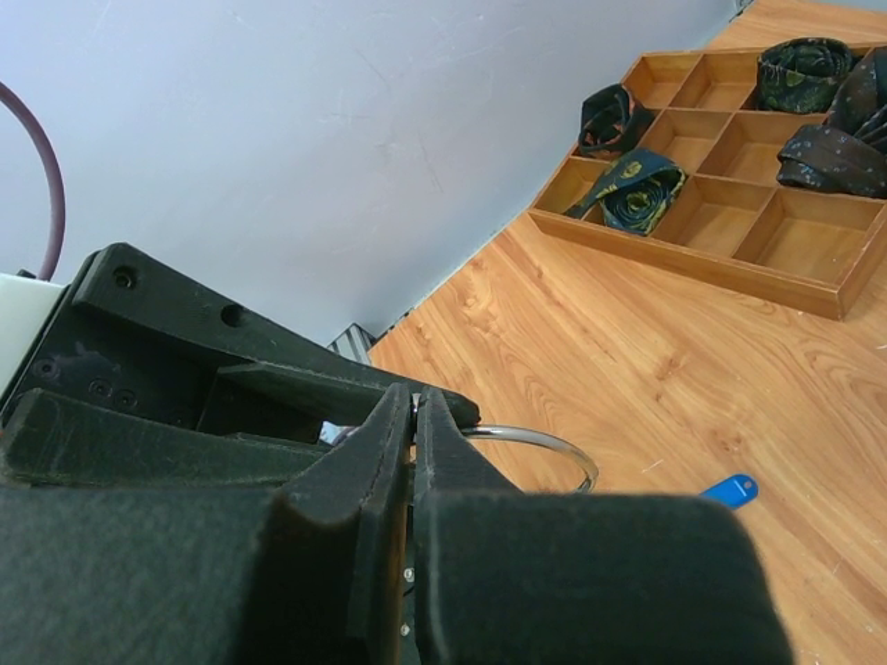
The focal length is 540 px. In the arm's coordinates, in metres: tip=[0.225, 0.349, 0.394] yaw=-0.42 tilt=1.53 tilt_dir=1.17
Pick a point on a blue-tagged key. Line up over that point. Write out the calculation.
Blue-tagged key: pixel (738, 491)
Where the gripper would land: (708, 615)
Error right in the picture ≈ 0.047 m
Error up in the picture ≈ 0.083 m
Picture right, in the arm's axes = (cos(yaw), sin(yaw)) = (cos(-0.42), sin(-0.42)) = (0.913, -0.408)
Picture up, in the arm's axes = (-sin(yaw), cos(yaw)) = (0.408, 0.913)
Move = error right × picture right + error up × picture up = 0.047 × (0.913, -0.408) + 0.083 × (0.408, 0.913) = (0.077, 0.057) m
New position = tip + move = (0.225, 0.349) + (0.077, 0.057) = (0.302, 0.406) m
Distance to move = √(0.077² + 0.057²) = 0.096 m
Lined up to begin with (within 0.02 m)? 0.096 ≥ 0.02, so no
